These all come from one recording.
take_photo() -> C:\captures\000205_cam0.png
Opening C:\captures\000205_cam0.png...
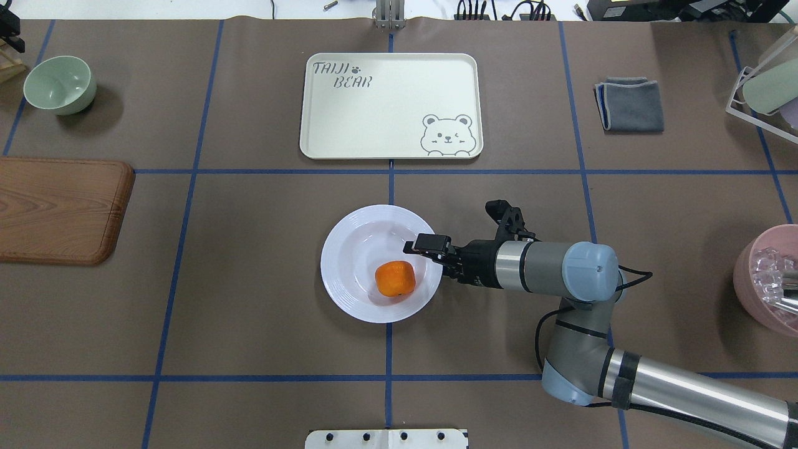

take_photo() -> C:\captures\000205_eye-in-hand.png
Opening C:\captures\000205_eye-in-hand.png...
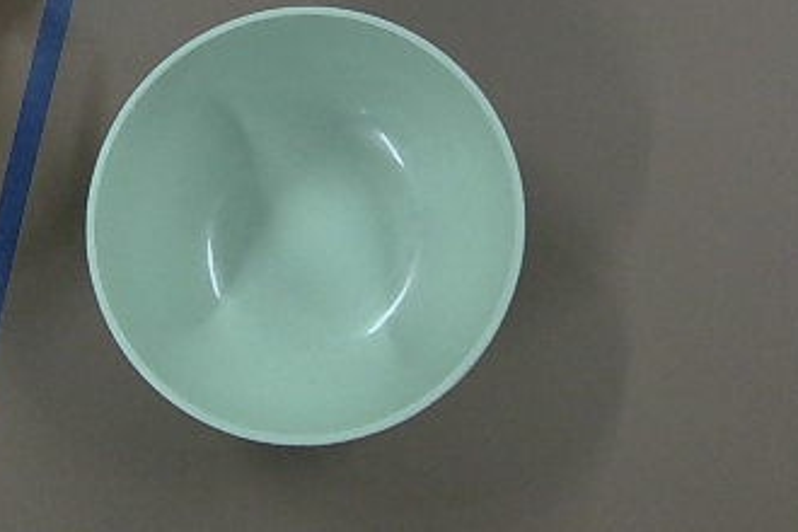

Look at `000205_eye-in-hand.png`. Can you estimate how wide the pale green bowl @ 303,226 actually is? Around 132 mm across.
